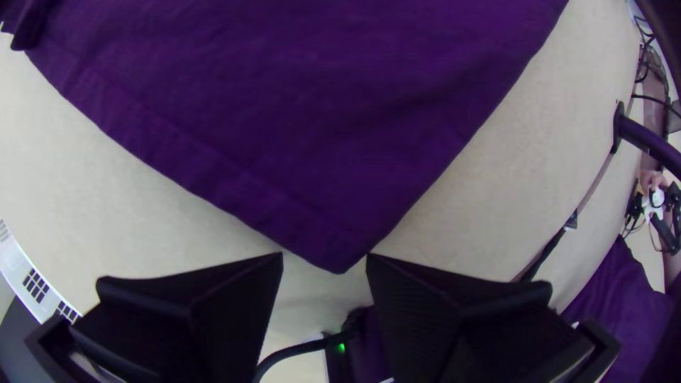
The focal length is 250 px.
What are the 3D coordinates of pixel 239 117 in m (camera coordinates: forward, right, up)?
(0.087, -0.032, 0.030)

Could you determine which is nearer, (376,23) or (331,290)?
(376,23)

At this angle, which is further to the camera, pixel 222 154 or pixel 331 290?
pixel 331 290

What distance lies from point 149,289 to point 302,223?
0.072 meters

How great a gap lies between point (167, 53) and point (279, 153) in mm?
64

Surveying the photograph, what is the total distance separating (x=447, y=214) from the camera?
120 millimetres

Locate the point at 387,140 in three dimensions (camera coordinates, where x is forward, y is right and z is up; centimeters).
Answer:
(9.8, 2.7, 2.3)

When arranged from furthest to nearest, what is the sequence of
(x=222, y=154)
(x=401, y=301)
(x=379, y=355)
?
1. (x=379, y=355)
2. (x=222, y=154)
3. (x=401, y=301)

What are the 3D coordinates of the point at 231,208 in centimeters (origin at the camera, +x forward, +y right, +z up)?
(10.1, -4.0, -0.5)

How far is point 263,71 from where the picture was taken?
0.263 ft

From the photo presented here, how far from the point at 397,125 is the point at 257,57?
62 millimetres

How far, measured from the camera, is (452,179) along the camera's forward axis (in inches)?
4.35

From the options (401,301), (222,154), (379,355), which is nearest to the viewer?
(401,301)

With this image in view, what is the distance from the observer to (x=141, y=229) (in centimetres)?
10.6

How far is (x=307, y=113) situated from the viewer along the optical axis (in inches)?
3.51

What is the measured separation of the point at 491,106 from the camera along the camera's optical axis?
92mm

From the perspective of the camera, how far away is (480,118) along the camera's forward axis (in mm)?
95

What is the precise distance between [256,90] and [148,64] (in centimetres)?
5.0

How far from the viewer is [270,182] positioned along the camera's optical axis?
0.330 feet

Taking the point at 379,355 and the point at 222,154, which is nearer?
the point at 222,154

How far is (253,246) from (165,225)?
4.8 centimetres

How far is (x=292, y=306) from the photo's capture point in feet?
0.466

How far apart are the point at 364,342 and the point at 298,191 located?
99 millimetres
